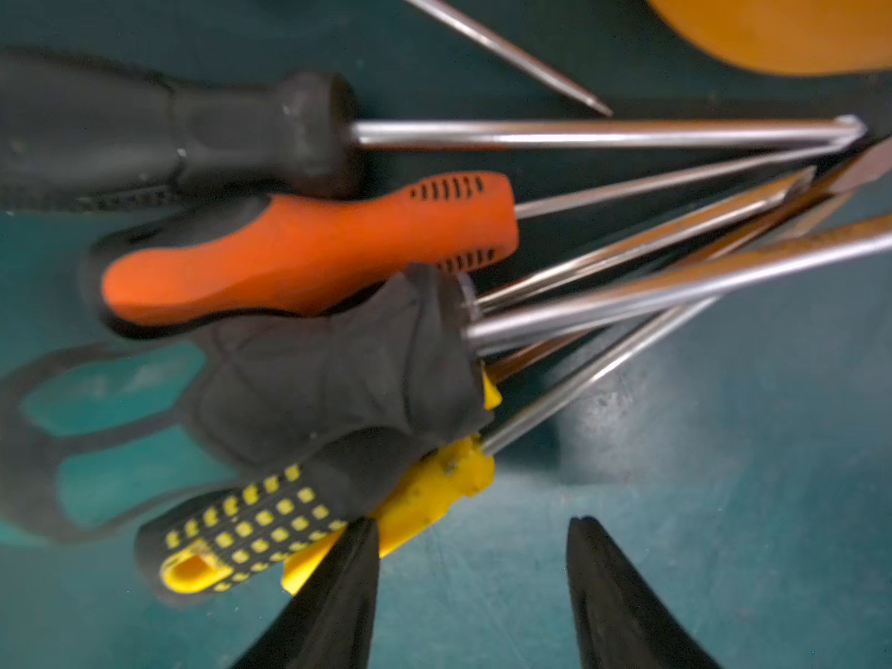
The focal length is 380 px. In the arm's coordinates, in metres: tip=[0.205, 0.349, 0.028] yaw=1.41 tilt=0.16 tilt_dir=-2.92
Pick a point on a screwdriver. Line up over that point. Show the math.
Screwdriver: pixel (47, 131)
Spot straight below the gripper: (463, 480)
Error right in the image: about -0.066 m
Error up in the image: about 0.087 m
Image right, in the arm's axes = (cos(yaw), sin(yaw)) = (cos(1.41), sin(1.41)) = (0.160, 0.987)
Image up, in the arm's axes = (-sin(yaw), cos(yaw)) = (-0.987, 0.160)
Move = error right * image right + error up * image up = -0.066 * (0.160, 0.987) + 0.087 * (-0.987, 0.160) = (-0.096, -0.051) m
Goal = tip + move = (0.205, 0.349) + (-0.096, -0.051) = (0.109, 0.298) m
Length of the move = sqrt((-0.096)^2 + (-0.051)^2) = 0.109 m
Already lined up (within 0.02 m)? 0.109 >= 0.02, so no
